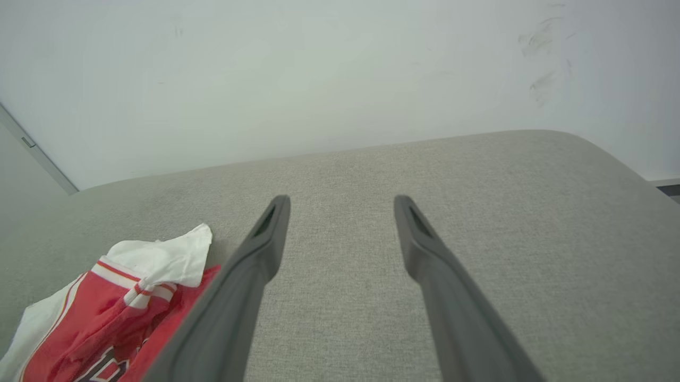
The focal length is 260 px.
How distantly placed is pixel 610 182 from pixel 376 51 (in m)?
0.44

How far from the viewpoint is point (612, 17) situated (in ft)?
1.47

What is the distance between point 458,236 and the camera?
26.4 centimetres

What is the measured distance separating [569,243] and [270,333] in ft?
0.94

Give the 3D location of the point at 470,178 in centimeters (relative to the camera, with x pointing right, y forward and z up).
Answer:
(17.3, 33.7, 1.2)

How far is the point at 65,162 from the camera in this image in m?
0.80

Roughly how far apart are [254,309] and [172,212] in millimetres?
404

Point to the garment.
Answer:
(106, 313)

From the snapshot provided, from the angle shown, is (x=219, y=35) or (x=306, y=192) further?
(x=219, y=35)

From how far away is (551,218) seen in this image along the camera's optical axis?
0.866 ft

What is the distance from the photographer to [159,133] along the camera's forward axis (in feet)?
2.29

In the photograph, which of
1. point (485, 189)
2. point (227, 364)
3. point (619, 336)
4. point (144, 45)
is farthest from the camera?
point (144, 45)

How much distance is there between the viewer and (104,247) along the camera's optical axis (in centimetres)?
35.9

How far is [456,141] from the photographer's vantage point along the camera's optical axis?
43.4 centimetres

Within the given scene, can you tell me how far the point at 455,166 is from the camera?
1.192 feet

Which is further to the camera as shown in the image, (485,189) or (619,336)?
(485,189)

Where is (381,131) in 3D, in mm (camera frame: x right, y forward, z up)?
(105, 634, 137)

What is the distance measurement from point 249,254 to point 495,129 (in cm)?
67.6
